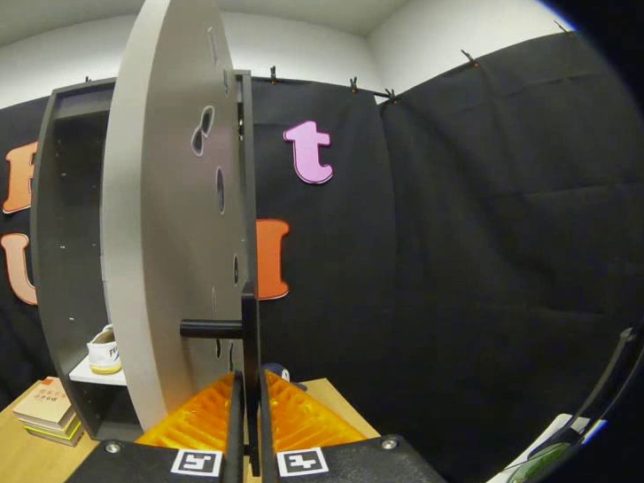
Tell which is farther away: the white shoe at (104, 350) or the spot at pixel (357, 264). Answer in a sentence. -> Between the white shoe at (104, 350) and the spot at pixel (357, 264), the object deeper in the scene is the spot at pixel (357, 264).
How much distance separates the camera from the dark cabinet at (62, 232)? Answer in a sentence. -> The range from the camera to the dark cabinet at (62, 232) is 39.0 cm.
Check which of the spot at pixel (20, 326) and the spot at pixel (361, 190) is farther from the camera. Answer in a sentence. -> Checking the spot at pixel (20, 326) against the spot at pixel (361, 190), the farther from the camera turns out to be the spot at pixel (361, 190).
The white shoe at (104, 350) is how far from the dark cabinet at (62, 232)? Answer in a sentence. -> The dark cabinet at (62, 232) and the white shoe at (104, 350) sit about 27.8 cm from each other.
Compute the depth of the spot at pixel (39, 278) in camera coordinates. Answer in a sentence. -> The picture puts the spot at pixel (39, 278) at a depth of 30.1 cm.
